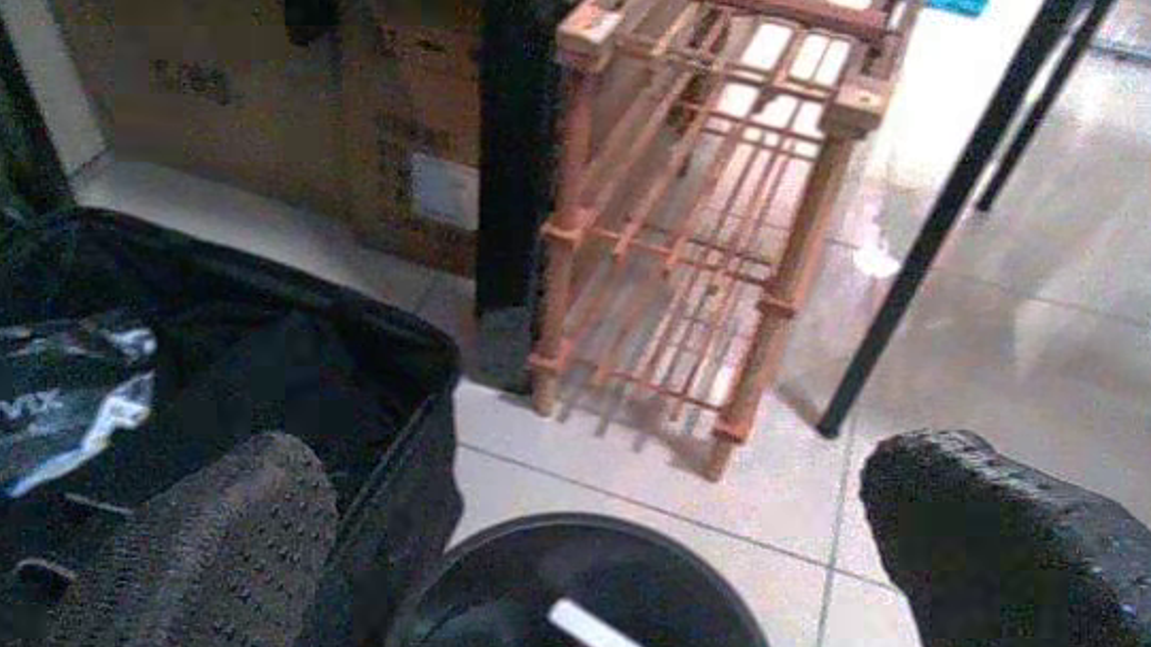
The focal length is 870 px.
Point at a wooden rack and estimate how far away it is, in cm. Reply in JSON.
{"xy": [666, 303], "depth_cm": 106.5}
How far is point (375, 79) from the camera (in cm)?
91.4
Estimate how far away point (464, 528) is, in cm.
85.2
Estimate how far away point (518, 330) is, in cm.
89.7
